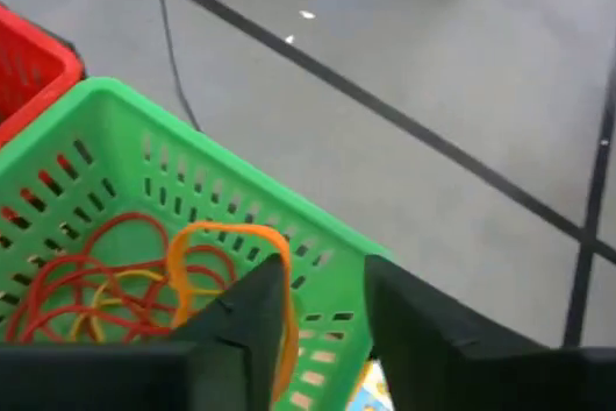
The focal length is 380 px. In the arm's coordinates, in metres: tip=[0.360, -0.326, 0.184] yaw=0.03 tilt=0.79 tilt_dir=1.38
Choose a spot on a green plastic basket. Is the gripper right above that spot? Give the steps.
Green plastic basket: pixel (127, 160)
Where the gripper would land: (316, 279)
Gap right in the image ≈ -0.068 m
Gap up in the image ≈ 0.042 m
Image right, in the arm's axes = (cos(yaw), sin(yaw)) = (cos(0.03), sin(0.03)) = (1.000, 0.030)
Image up, in the arm's axes = (-sin(yaw), cos(yaw)) = (-0.030, 1.000)
Move = gap right · image right + gap up · image up = -0.068 · (1.000, 0.030) + 0.042 · (-0.030, 1.000) = (-0.069, 0.040) m
New position = tip + move = (0.360, -0.326) + (-0.069, 0.040) = (0.291, -0.286) m
Length of the move = √((-0.069)² + 0.040²) = 0.080 m
Lined up (within 0.02 m)? 0.080 ≥ 0.02, so no
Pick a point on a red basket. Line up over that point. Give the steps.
Red basket: pixel (21, 69)
Where the gripper would land: (316, 279)
Gap right in the image ≈ -0.102 m
Gap up in the image ≈ 0.065 m
Image right, in the arm's axes = (cos(yaw), sin(yaw)) = (cos(0.03), sin(0.03)) = (1.000, 0.030)
Image up, in the arm's axes = (-sin(yaw), cos(yaw)) = (-0.030, 1.000)
Move = gap right · image right + gap up · image up = -0.102 · (1.000, 0.030) + 0.065 · (-0.030, 1.000) = (-0.104, 0.062) m
New position = tip + move = (0.360, -0.326) + (-0.104, 0.062) = (0.256, -0.264) m
Length of the move = √((-0.104)² + 0.062²) = 0.121 m
Lined up already (within 0.02 m)? 0.121 ≥ 0.02, so no
